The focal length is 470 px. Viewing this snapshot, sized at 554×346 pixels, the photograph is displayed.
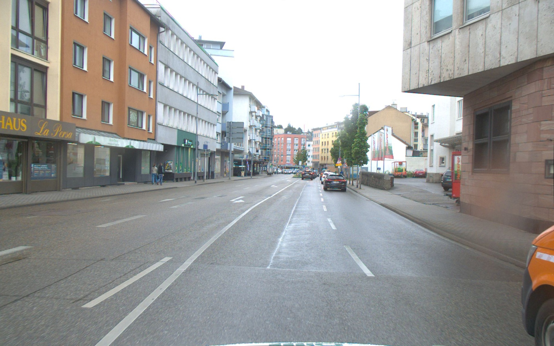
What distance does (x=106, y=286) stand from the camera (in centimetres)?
611

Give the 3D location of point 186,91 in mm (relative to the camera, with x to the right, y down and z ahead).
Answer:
(-10033, -7905, 49273)

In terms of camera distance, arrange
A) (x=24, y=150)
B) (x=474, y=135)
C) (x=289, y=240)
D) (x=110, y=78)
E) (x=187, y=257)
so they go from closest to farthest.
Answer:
(x=187, y=257) → (x=289, y=240) → (x=474, y=135) → (x=24, y=150) → (x=110, y=78)

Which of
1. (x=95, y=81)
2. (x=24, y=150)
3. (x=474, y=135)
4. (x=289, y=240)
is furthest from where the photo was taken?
(x=95, y=81)

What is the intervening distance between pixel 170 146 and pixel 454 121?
113ft

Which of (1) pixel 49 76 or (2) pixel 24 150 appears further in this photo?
(1) pixel 49 76

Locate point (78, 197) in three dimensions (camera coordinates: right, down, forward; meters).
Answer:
(-10.28, 1.32, 23.55)

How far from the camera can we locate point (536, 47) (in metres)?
12.3

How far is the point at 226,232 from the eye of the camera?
1147 centimetres

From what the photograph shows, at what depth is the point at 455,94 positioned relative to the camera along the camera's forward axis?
61.4 ft

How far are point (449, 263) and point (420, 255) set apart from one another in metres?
0.83

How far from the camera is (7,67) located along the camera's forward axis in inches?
809

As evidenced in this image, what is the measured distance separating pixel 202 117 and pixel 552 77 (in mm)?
46567

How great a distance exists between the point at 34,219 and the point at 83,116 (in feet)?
51.1

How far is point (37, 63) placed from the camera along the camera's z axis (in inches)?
919

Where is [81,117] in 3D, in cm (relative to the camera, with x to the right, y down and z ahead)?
(-1198, -303, 2797)

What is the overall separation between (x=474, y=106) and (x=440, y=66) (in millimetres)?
2683

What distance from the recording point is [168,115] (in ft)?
142

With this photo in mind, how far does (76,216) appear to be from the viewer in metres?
14.8

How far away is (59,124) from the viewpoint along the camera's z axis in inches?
934

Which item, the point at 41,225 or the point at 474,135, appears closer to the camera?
the point at 41,225

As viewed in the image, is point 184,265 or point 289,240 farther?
point 289,240

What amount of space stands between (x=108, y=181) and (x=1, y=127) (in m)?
12.4
